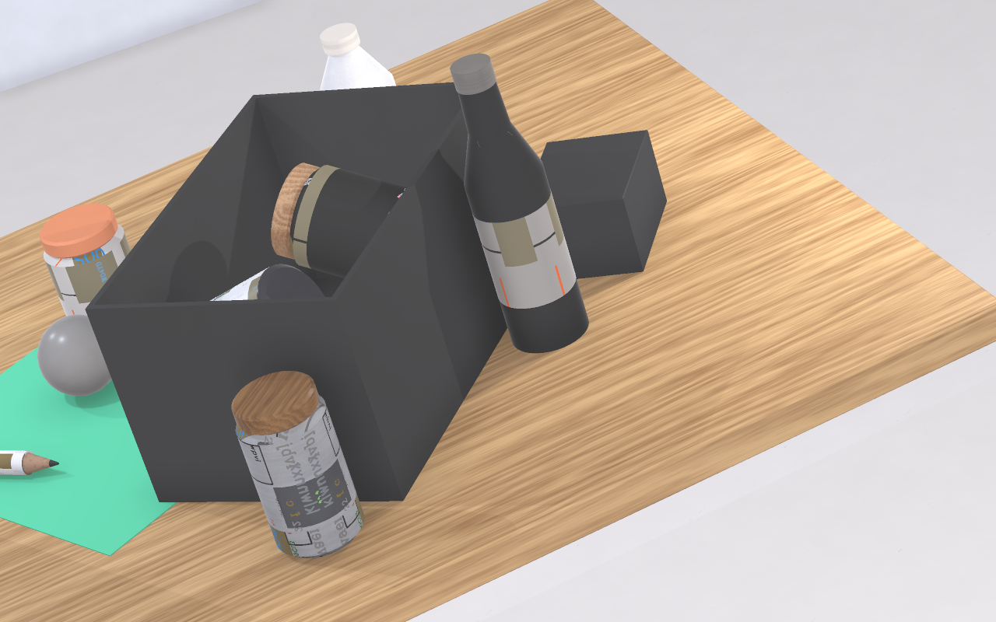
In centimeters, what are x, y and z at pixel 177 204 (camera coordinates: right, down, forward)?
(-23.7, -7.9, 241.7)

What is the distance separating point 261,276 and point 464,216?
0.565 ft

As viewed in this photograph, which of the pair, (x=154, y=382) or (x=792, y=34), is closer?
(x=154, y=382)

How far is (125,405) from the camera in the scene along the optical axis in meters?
2.347

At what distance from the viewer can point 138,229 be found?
277.5 cm

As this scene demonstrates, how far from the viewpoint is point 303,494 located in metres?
2.241

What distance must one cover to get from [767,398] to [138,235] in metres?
0.694

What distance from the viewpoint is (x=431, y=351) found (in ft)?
7.722

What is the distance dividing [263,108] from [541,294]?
28.9 cm

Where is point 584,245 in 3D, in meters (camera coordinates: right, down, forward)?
(0.066, -0.050, 2.490)

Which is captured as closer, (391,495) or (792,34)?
(391,495)

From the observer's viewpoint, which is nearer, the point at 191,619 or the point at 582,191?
the point at 191,619

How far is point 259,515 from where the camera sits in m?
2.341

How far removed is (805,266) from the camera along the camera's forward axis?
2.437 metres

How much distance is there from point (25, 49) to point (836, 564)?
2088mm

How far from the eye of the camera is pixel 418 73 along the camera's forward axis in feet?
9.488

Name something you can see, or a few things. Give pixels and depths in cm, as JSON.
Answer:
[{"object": "ball", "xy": [72, 357], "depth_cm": 251.4}]

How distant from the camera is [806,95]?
14.642ft
